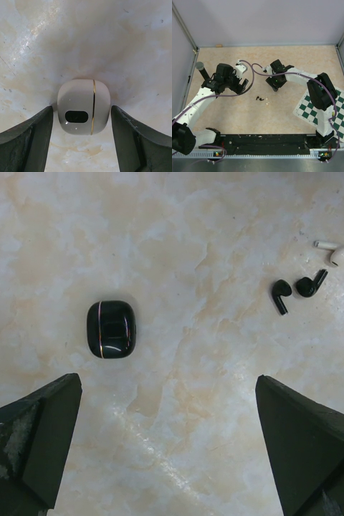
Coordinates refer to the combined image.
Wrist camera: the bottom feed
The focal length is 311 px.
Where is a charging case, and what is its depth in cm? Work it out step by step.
Position in the image: (111, 329)
Edge pixels: (111, 300), (111, 358)
Apparent span = 358 - 300 = 58 px
Actual span ≈ 5.3 cm
Distance from the camera = focal length · actual span / apparent span = 311 · 5.3 / 58 = 28.4 cm
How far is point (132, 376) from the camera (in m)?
0.30
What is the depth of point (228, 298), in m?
0.29
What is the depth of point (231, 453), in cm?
29.8
